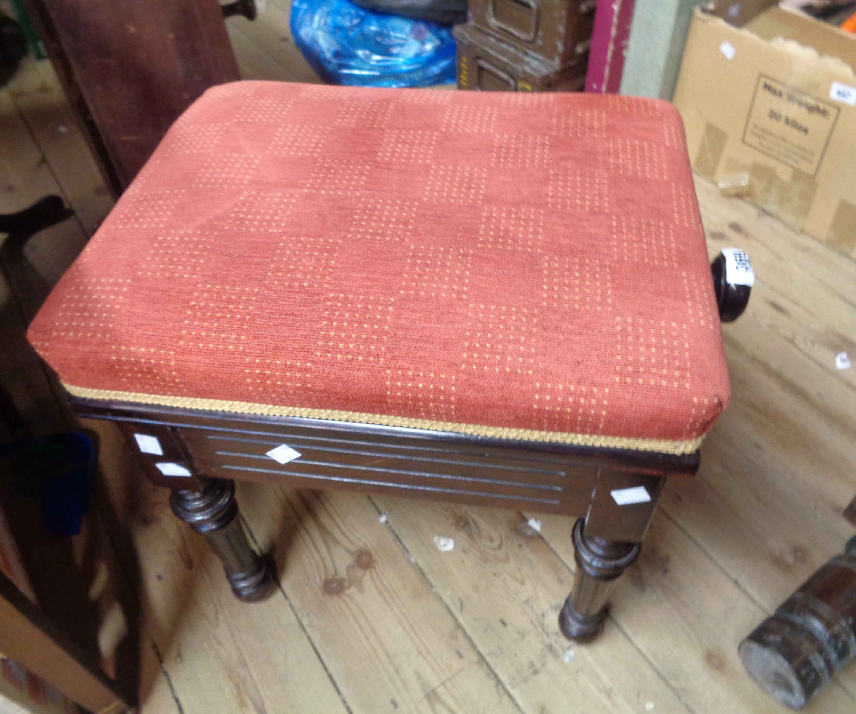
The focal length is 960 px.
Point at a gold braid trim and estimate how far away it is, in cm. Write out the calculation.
Pixel: (392, 420)
Edges: (67, 386), (696, 446)
Apparent span = sqrt((696 - 67)^2 + (446 - 386)^2) = 632 px
Physical span: about 47.7 cm
Distance = focal length * physical span / apparent span = 960 * 47.7 / 632 = 72.5 cm
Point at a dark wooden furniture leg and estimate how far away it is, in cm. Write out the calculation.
Pixel: (202, 506)
Edges: (140, 424), (269, 593)
Apparent span = sqrt((269 - 140)^2 + (593 - 424)^2) = 213 px
Physical span: about 19.2 cm
Distance = focal length * physical span / apparent span = 960 * 19.2 / 213 = 86.5 cm
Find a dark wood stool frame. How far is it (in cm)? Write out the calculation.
Pixel: (409, 477)
Edges: (75, 410), (686, 477)
Apparent span = sqrt((686 - 75)^2 + (477 - 410)^2) = 615 px
Physical span: about 50.3 cm
Distance = focal length * physical span / apparent span = 960 * 50.3 / 615 = 78.5 cm
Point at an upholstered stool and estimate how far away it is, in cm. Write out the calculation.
Pixel: (409, 308)
Edges: (50, 298), (733, 313)
Apparent span = sqrt((733 - 50)^2 + (313 - 298)^2) = 683 px
Physical span: about 54.0 cm
Distance = focal length * physical span / apparent span = 960 * 54.0 / 683 = 75.9 cm
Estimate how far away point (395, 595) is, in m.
1.027
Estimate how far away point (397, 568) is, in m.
1.051
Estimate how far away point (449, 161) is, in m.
0.847
